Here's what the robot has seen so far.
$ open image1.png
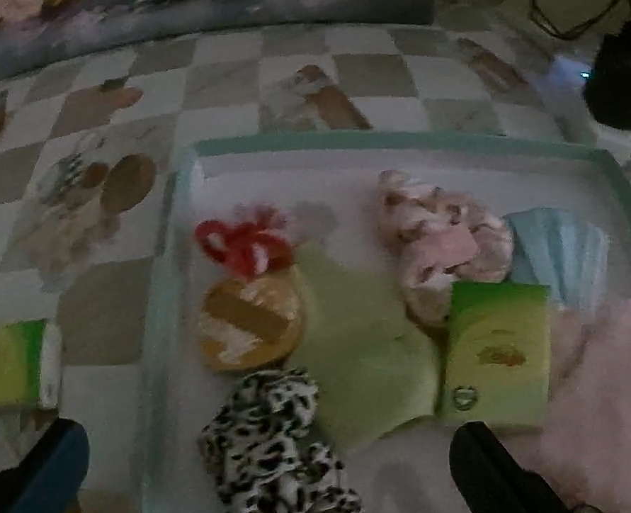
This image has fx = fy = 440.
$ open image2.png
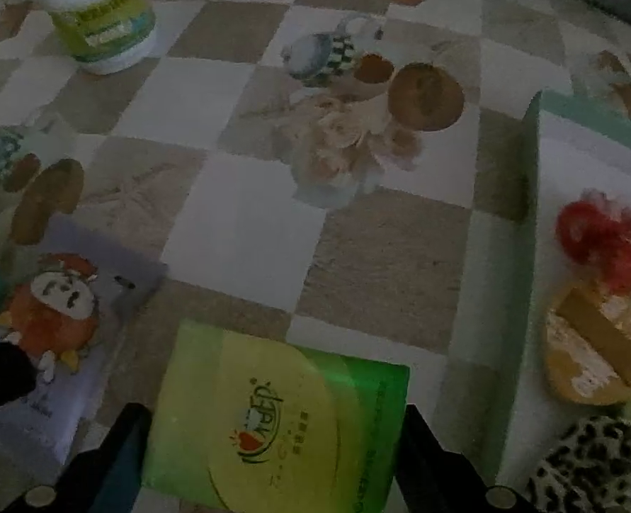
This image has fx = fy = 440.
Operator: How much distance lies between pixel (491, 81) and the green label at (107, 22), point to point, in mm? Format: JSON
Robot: {"answer_mm": 216}
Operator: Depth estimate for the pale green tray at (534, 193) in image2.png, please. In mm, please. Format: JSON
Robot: {"answer_mm": 160}
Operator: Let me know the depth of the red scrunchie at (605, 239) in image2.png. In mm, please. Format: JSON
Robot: {"answer_mm": 148}
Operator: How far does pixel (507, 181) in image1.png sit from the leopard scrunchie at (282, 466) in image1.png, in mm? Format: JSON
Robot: {"answer_mm": 233}
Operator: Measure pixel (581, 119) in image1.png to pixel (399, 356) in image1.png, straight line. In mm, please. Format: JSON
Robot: {"answer_mm": 275}
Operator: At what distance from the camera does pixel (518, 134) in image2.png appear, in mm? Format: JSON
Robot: {"answer_mm": 205}
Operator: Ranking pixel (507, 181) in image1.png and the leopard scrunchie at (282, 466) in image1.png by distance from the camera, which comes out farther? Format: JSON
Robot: {"answer": "pixel (507, 181) in image1.png"}
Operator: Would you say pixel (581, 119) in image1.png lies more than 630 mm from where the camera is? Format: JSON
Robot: {"answer": false}
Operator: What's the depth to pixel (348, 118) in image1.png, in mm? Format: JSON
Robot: {"answer_mm": 308}
